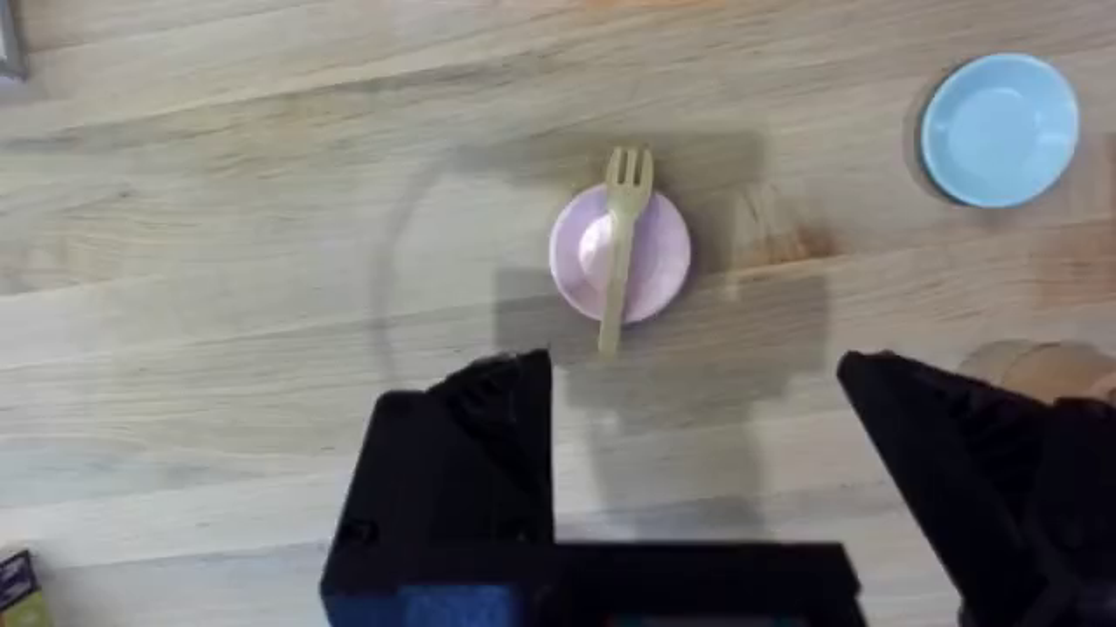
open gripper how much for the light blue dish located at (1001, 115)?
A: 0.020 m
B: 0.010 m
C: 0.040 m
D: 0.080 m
D: 0.080 m
